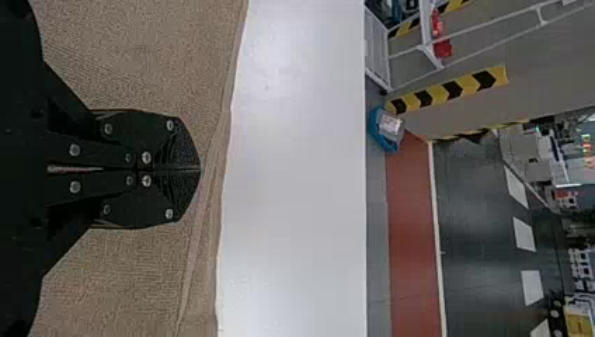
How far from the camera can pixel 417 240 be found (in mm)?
2394

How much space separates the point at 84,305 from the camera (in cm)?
18.2

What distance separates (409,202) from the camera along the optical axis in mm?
2390

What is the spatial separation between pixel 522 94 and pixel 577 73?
0.911 feet

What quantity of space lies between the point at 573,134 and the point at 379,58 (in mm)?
9974

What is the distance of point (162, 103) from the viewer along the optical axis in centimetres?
23.4

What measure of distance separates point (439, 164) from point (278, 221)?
10.217 ft

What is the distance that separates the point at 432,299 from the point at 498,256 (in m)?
2.60

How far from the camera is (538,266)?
22.152ft

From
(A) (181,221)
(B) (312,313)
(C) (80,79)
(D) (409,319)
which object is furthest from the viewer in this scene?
(D) (409,319)

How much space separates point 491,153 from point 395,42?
3744 mm

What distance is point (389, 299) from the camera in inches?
76.84

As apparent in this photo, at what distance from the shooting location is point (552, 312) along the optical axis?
6.51 meters

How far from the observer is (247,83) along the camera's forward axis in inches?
12.09

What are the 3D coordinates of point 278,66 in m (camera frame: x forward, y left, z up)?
(0.347, 0.027, 0.115)

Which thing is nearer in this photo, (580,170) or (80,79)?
(80,79)

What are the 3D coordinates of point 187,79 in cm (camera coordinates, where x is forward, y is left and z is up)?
(25.3, 9.6, 7.3)

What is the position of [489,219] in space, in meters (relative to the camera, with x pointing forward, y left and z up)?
(4.225, -2.611, -0.734)

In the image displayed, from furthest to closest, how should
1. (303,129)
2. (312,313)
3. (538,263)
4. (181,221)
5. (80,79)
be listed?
(538,263)
(303,129)
(312,313)
(181,221)
(80,79)

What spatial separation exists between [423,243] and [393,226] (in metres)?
0.52

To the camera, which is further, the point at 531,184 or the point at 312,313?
the point at 531,184

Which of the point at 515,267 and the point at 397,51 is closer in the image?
the point at 397,51

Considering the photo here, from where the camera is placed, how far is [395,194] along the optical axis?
7.341ft
